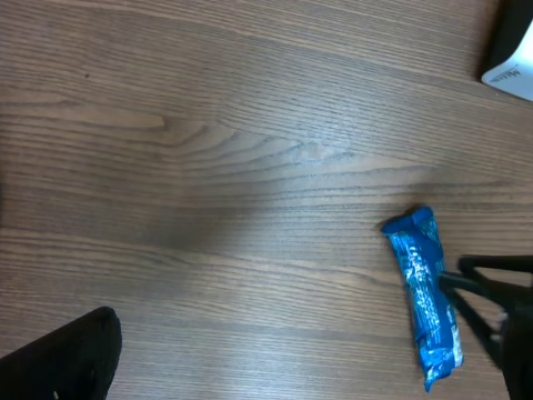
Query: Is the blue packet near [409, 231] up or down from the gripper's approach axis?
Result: down
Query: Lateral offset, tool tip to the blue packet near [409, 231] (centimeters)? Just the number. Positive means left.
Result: -10.5
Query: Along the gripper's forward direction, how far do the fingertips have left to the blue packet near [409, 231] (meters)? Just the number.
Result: 0.246
